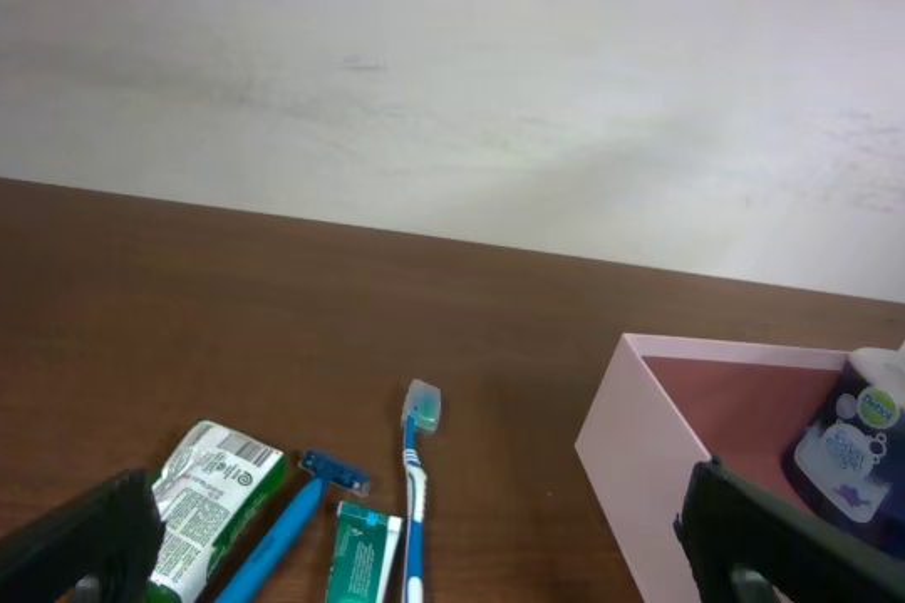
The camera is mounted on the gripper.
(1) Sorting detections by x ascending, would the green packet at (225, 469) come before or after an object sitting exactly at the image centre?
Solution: before
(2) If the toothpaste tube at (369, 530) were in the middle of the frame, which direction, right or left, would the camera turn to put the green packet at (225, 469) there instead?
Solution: left
